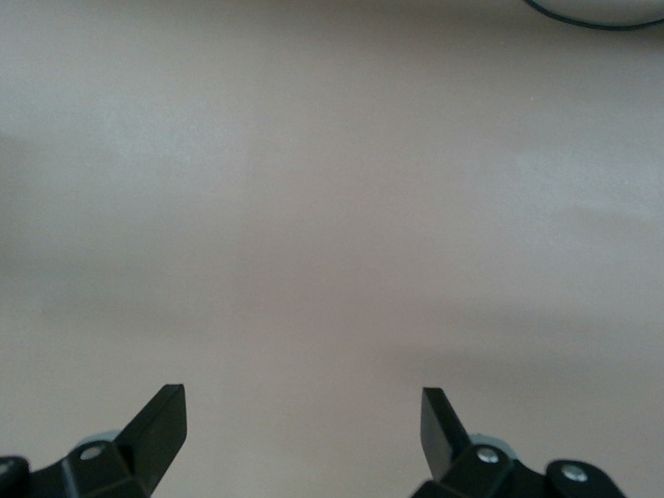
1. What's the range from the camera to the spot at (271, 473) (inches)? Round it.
23
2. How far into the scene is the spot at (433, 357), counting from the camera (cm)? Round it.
56
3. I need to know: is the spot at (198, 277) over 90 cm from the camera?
no
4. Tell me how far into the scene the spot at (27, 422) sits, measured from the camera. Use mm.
576
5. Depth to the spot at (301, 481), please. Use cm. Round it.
58
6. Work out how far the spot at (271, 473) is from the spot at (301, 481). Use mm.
45
